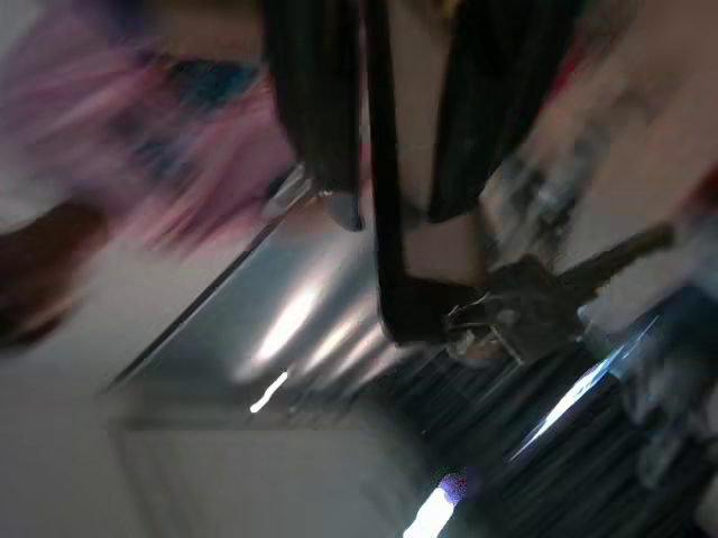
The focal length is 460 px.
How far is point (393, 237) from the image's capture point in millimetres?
97

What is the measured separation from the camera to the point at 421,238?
0.100 metres

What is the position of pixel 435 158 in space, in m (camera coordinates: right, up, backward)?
(0.014, 0.020, -0.086)

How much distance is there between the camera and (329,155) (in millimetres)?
80

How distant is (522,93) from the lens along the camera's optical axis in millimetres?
68

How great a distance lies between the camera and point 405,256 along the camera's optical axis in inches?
3.86

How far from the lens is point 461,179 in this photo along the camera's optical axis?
0.274 feet

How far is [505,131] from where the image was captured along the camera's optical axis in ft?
0.238

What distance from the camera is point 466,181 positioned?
3.30 inches

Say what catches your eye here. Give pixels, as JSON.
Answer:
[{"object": "keys", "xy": [528, 294]}]

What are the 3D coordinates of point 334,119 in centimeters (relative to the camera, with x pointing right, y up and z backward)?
(-0.4, 2.3, -7.4)
